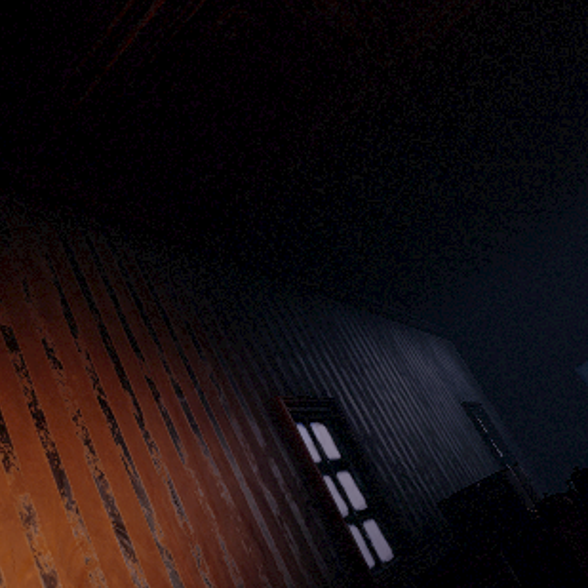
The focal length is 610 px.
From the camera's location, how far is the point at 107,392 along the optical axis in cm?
311

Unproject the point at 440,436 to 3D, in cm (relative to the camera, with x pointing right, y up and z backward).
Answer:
(182, -187, -770)

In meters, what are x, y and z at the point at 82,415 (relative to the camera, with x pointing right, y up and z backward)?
(-1.05, -0.61, -2.86)

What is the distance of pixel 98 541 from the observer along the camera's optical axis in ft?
8.03

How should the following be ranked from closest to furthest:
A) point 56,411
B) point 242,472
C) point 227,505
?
point 56,411 < point 227,505 < point 242,472

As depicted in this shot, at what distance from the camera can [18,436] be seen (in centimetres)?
246

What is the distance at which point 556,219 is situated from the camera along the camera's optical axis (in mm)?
9681

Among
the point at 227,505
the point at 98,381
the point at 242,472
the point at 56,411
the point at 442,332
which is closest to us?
the point at 56,411

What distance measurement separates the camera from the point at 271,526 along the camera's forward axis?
3.55 metres

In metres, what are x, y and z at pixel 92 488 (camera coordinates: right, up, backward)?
(-0.93, -0.90, -2.61)

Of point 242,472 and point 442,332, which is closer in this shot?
point 242,472

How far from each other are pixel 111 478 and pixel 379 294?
21.0 feet

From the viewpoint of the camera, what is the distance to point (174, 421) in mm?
3426

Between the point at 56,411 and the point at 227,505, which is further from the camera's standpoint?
the point at 227,505

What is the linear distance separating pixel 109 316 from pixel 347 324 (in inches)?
166

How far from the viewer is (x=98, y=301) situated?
3566mm

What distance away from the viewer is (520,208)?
855 centimetres

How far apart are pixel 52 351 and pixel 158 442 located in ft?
2.45

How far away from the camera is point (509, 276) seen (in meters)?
11.2

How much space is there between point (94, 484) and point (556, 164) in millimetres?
7006

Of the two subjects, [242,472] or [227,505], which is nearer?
[227,505]

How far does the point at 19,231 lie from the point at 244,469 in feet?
6.34

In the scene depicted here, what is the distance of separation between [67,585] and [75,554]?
0.14 meters
